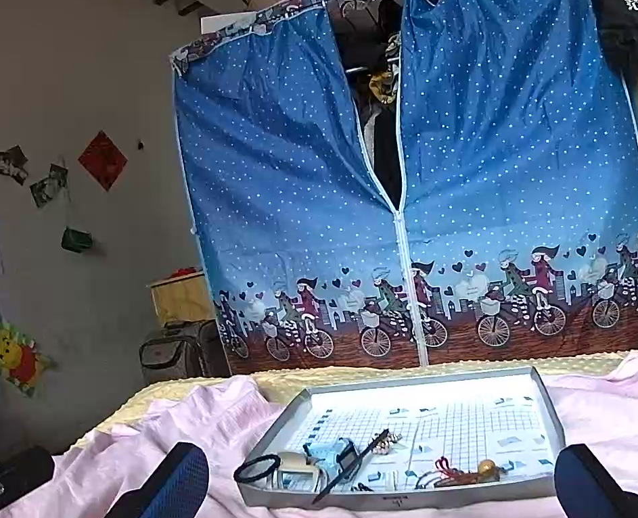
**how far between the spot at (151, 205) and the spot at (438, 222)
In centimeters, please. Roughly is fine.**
They're about 230 cm apart.

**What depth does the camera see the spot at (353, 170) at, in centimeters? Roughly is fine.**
125 cm from the camera.

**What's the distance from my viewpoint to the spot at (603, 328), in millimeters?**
Roughly 1003 mm from the viewpoint.

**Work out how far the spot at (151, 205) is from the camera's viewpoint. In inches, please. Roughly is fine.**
Somewhere near 112 in.

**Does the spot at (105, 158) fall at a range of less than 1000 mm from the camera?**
No.

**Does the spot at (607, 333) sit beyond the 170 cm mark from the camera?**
No.

